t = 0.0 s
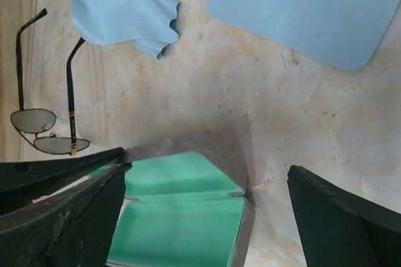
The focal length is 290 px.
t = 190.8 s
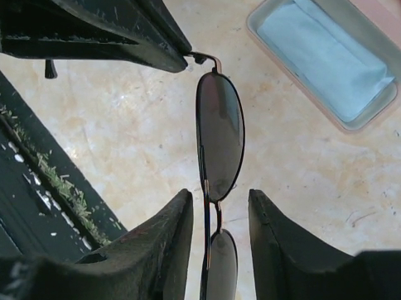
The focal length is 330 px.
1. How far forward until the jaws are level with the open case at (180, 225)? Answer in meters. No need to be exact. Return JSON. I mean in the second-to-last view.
{"value_m": 0.02}
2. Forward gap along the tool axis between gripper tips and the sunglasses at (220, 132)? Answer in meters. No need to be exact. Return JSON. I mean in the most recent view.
{"value_m": 0.02}
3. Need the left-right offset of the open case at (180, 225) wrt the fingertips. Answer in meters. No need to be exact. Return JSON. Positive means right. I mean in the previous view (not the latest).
{"right_m": -0.03}
